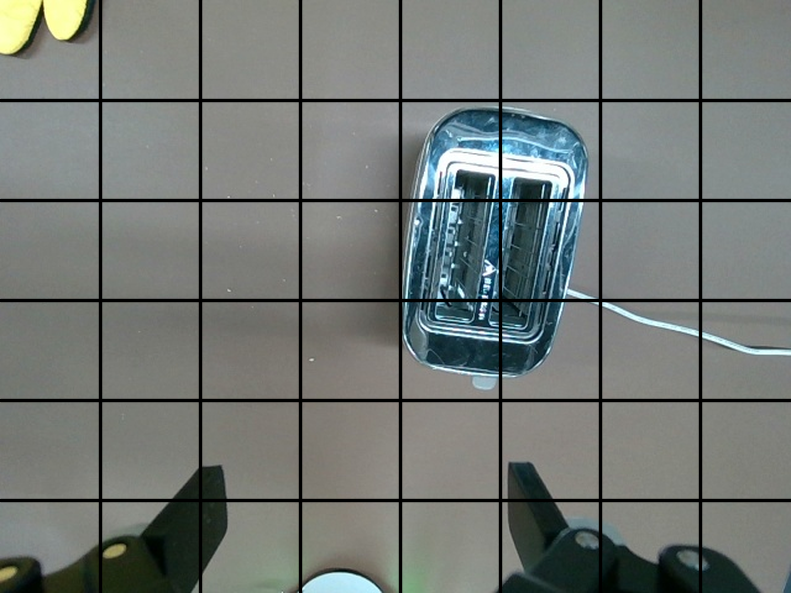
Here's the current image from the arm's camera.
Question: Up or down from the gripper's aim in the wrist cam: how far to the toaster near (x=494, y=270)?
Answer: Just 0.052 m up.

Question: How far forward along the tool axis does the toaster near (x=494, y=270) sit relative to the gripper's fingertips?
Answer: 0.290 m ahead.

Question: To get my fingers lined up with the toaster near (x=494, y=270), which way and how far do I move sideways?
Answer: I'd say 0.104 m to the right.

